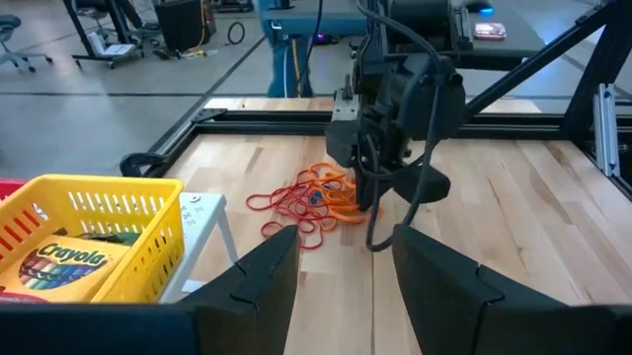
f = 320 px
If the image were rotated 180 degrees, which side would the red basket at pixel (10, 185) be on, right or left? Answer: right
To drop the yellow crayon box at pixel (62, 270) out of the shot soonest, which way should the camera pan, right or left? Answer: right
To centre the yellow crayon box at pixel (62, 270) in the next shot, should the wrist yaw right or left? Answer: left
